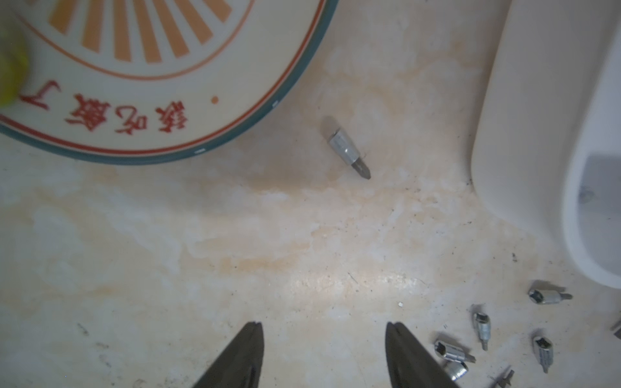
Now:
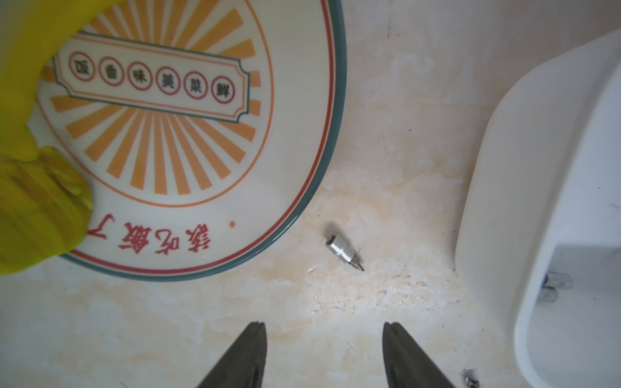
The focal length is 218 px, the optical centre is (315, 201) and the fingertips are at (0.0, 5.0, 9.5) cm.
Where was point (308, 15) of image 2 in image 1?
out of view
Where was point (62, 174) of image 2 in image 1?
out of view
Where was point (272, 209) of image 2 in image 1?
[262, 78]
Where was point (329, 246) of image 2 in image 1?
[331, 142]
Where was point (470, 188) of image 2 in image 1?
[490, 79]
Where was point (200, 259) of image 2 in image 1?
[173, 139]
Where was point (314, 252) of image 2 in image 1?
[313, 156]
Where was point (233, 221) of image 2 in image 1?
[215, 96]
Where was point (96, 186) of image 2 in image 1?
[33, 40]
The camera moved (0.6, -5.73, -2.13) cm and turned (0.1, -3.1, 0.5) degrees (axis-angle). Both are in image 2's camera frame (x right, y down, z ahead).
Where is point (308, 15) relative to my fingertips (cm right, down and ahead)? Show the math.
Match in image 1: out of view, so can't triangulate
Estimated depth ~ 9.8 cm
Right of the camera ~ -0.3 cm
Down from the camera ~ -7.9 cm
From the fingertips = (right, down, depth) - fingertips = (-0.3, -7.9, 9.8) - (0.0, 5.0, 9.5) = (-0.3, -12.9, 0.3) cm
Between the fingers? no
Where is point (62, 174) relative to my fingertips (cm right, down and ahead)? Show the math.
Match in image 1: out of view, so can't triangulate
Estimated depth ~ 11.2 cm
Right of the camera = (x - centre x) * depth / focal length = (62 - 315) * 11.2 / 218 = -13.0 cm
Down from the camera = (y - centre y) * depth / focal length = (174 - 201) * 11.2 / 218 = -1.4 cm
From the fingertips = (right, down, depth) - fingertips = (-13.0, -1.4, 11.2) - (0.0, 5.0, 9.5) = (-13.0, -6.4, 1.7) cm
Between the fingers? no
